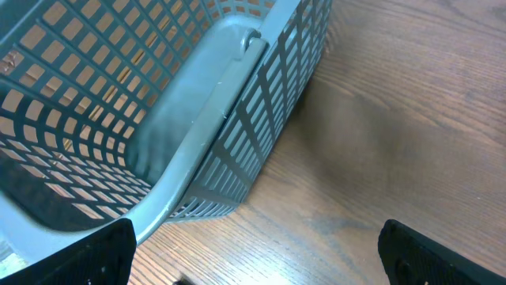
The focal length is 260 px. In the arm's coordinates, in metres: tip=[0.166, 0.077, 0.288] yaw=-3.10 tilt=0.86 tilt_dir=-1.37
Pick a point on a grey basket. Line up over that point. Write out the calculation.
Grey basket: pixel (152, 85)
Where the gripper would land: (291, 245)
Error right in the image ≈ -0.224 m
Error up in the image ≈ 0.254 m
Image right, in the arm's axes = (cos(yaw), sin(yaw)) = (cos(-3.10), sin(-3.10)) = (-0.999, -0.042)
Image up, in the arm's axes = (-sin(yaw), cos(yaw)) = (0.042, -0.999)
Move = error right × image right + error up × image up = -0.224 × (-0.999, -0.042) + 0.254 × (0.042, -0.999) = (0.234, -0.244) m
Goal = tip + move = (0.166, 0.077) + (0.234, -0.244) = (0.400, -0.167) m
Length of the move = √(0.234² + (-0.244)²) = 0.338 m
Lined up to begin with (within 0.02 m)? 0.338 ≥ 0.02, so no
